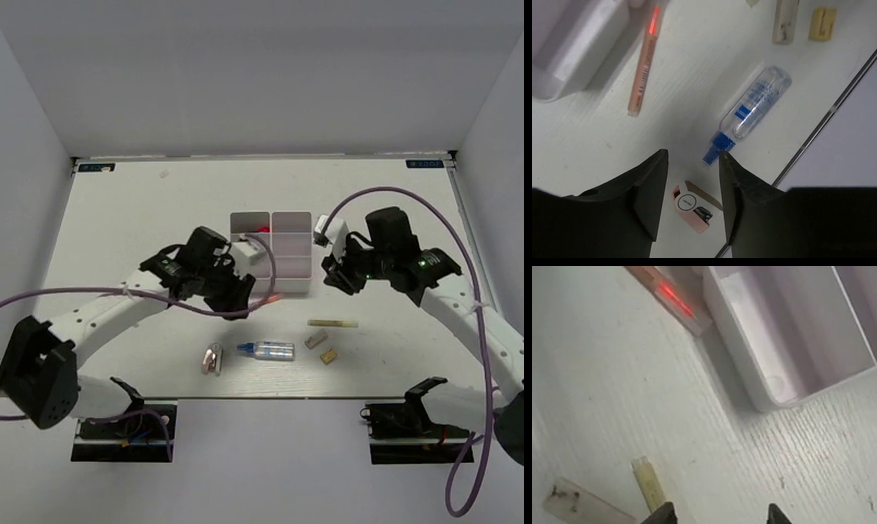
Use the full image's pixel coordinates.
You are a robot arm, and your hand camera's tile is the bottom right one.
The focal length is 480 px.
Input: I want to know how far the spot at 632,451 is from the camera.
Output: approx. 30.6cm
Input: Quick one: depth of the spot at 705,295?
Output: approx. 30.5cm
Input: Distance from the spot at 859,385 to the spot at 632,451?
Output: approx. 15.2cm
